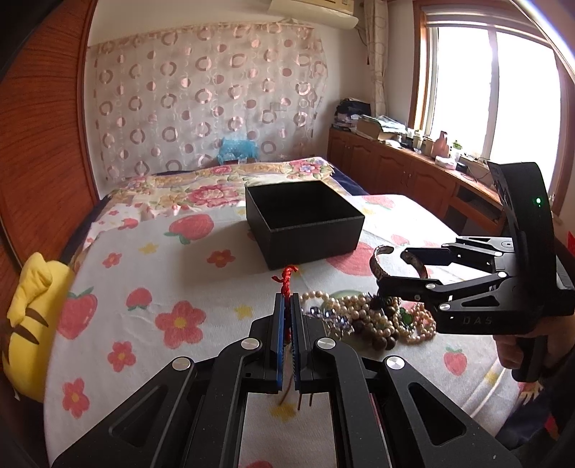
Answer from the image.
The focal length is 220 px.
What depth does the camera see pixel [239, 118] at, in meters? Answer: Maybe 1.781 meters.
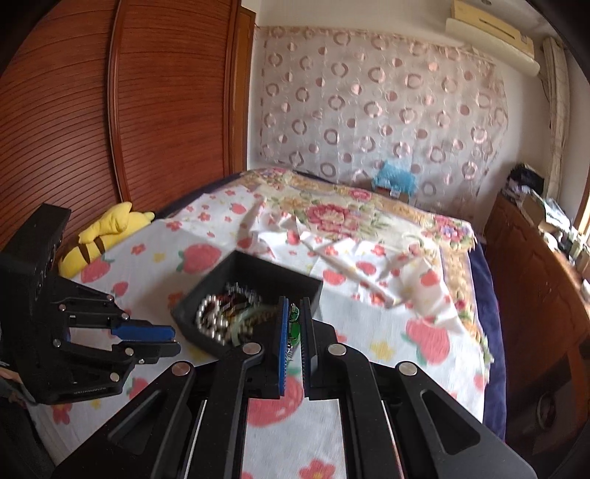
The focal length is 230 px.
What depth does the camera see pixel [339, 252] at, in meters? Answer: Maybe 0.826 meters.
